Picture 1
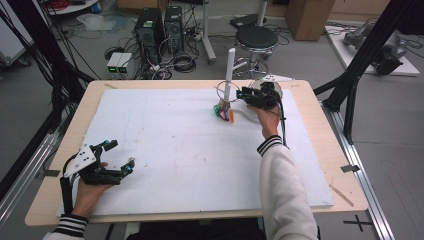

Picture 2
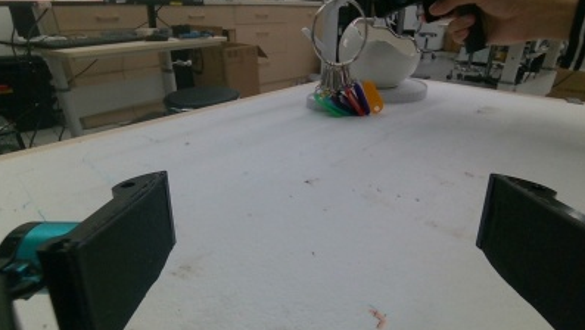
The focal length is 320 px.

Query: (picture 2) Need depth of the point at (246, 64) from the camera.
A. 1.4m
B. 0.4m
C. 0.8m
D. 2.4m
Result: D
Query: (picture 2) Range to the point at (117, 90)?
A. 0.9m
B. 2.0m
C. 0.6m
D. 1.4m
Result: B
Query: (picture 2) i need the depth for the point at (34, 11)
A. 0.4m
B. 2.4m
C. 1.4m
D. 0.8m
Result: C
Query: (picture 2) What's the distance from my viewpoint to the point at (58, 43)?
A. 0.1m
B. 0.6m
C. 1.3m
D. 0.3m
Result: C
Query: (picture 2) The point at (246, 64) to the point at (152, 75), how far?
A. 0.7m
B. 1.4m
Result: A
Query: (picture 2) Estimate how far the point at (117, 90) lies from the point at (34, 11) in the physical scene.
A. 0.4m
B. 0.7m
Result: B
